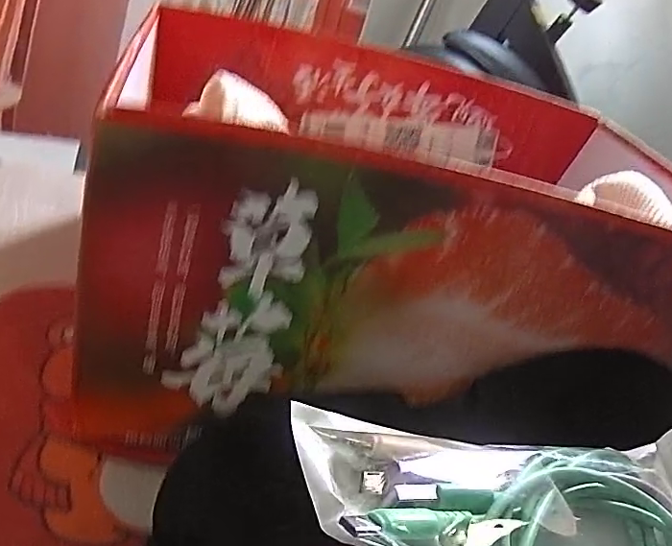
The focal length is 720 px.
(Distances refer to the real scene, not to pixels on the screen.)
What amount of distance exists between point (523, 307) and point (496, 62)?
1000 millimetres

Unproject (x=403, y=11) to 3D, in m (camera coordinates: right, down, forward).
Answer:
(0.131, -0.581, 1.509)

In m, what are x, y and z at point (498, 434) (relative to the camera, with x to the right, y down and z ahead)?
(0.061, 0.061, 0.262)

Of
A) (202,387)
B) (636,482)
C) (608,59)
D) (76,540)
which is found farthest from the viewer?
(608,59)

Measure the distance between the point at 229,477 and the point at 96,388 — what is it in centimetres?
6.5

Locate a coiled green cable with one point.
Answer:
(556,510)

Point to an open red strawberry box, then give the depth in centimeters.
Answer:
(440,290), 25.1 centimeters

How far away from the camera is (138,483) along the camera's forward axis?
9.84 inches

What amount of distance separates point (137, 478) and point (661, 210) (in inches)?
11.46

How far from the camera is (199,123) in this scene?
210mm

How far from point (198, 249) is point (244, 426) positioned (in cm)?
5.9

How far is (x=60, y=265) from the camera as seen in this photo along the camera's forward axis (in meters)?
0.368

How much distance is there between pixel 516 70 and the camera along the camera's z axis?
1147mm

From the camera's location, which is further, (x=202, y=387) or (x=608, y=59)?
(x=608, y=59)

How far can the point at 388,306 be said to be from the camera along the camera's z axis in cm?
25.1

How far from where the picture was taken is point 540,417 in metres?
0.266

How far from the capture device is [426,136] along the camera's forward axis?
0.458 m

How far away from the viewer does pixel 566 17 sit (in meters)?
1.088

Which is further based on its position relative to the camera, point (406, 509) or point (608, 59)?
point (608, 59)

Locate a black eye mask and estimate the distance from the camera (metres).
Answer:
(230, 521), 0.208 metres
